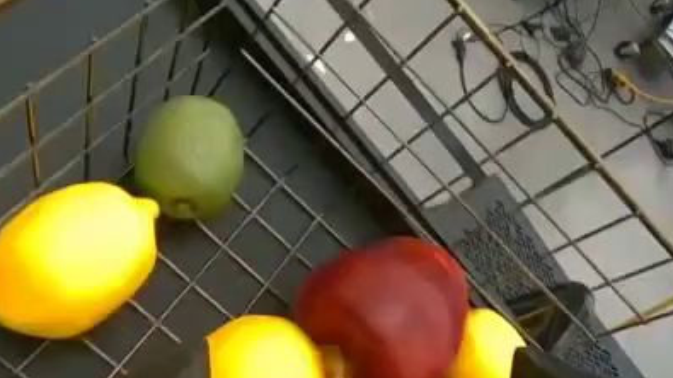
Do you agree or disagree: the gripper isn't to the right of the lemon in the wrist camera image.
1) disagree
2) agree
1
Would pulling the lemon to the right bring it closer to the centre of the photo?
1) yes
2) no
1
